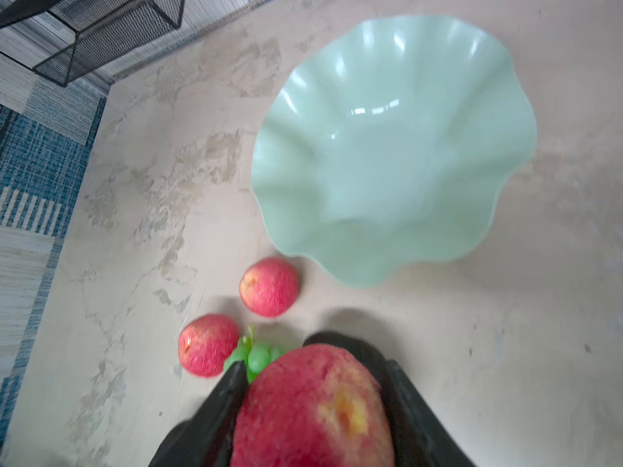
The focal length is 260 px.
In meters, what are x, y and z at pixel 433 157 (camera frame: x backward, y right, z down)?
(-0.244, 0.115, -0.067)

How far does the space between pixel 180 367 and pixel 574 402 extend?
367 millimetres

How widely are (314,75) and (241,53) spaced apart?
0.764 feet

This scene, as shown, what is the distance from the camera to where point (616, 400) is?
0.541 ft

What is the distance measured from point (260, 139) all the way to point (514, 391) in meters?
0.29

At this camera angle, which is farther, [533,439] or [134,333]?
[134,333]

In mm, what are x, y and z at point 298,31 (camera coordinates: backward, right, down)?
(-380, -19, -275)

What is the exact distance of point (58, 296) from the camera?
1.577 ft

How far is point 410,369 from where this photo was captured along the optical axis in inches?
8.54

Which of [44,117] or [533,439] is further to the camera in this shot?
[44,117]

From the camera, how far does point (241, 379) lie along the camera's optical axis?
8.9cm

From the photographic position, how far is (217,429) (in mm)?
69

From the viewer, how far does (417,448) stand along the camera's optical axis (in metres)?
0.07

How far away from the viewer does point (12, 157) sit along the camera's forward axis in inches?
20.26

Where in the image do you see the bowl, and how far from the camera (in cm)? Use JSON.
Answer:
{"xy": [389, 154], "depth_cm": 26.4}

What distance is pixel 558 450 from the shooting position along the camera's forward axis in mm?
171

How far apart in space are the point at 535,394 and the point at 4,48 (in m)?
0.94
